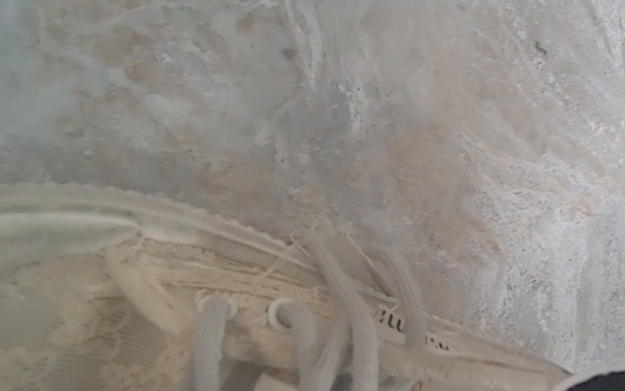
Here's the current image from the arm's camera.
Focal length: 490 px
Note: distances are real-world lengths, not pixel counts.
how far apart the spot at pixel (16, 133) and the spot at pixel (607, 110)
Use a full sentence. -> From the spot at pixel (16, 133) to the spot at pixel (607, 110) it is 25.3 centimetres.
how far apart the spot at pixel (586, 1) and the spot at pixel (213, 178)
Use a full sentence. -> From the spot at pixel (586, 1) to the spot at pixel (213, 178) it is 20.9 centimetres.
how far apart the spot at pixel (589, 198) and the spot at pixel (332, 9)
Use a full sentence. -> From the spot at pixel (589, 198) to the spot at pixel (332, 9) it is 15.0 centimetres.
Check the photo: how much farther is the spot at pixel (586, 1) than the spot at pixel (16, 133)? Use a full sentence. -> The offset in depth of the spot at pixel (586, 1) relative to the spot at pixel (16, 133) is 8.5 centimetres.
Estimate the distance between the camera and the spot at pixel (607, 110). Use a full sentence. -> The image puts the spot at pixel (607, 110) at a depth of 24.0 centimetres.
